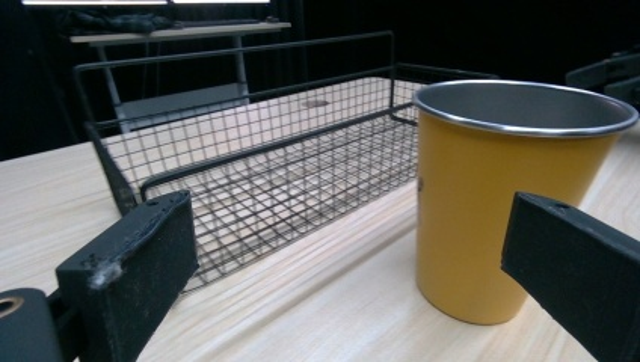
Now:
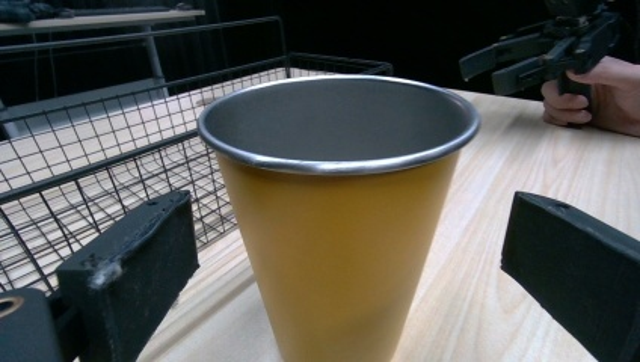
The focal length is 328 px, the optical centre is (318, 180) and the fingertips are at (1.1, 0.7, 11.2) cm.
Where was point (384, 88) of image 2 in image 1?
[535, 92]
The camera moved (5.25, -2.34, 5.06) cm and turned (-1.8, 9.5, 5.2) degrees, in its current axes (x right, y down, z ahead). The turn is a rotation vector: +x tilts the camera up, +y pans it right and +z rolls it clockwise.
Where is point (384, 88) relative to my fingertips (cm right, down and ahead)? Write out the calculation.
In image 1: (535, 92)
Lens distortion: small
With the camera's turn undone = (535, 92) rotated by (1.8, -9.5, -5.2) degrees = (457, 73)
Disparity in x = 457 - 384 = 73 px
Pixels from centre = 457 - 318 = 139 px
Depth = (focal length · move right - pixels from centre · move ahead) / disparity = (328 · 5.25 - 139 · 5.06) / 73 = (1722 - 703.34) / 73 = 1018.66 / 73 = 14.0 cm
Right of the camera = (x - centre x) · depth / focal length = (384 - 318) · 14.0 / 328 = 2.8 cm
Down from the camera = (y - centre y) · depth / focal length = (88 - 180) · 14.0 / 328 = -3.9 cm
Offset = (right, down, depth) - fingertips = (2.8, -3.9, 14.0) - (1.1, 0.7, 11.2) = (1.7, -4.6, 2.8) cm
If I closed now, would that point be between the fingertips? no
